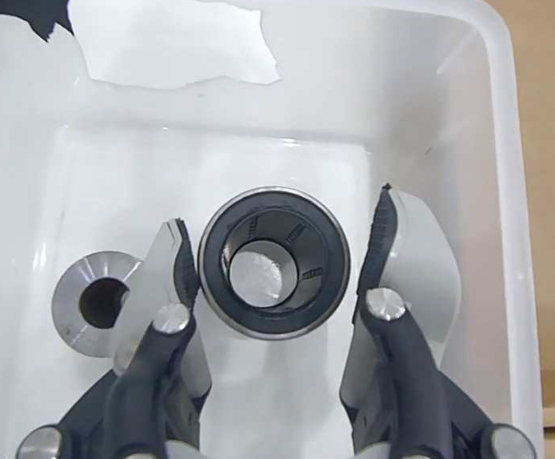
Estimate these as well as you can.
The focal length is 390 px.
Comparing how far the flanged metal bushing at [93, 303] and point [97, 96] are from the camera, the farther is point [97, 96].
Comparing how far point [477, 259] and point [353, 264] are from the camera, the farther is point [353, 264].
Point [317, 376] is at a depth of 19 centimetres.
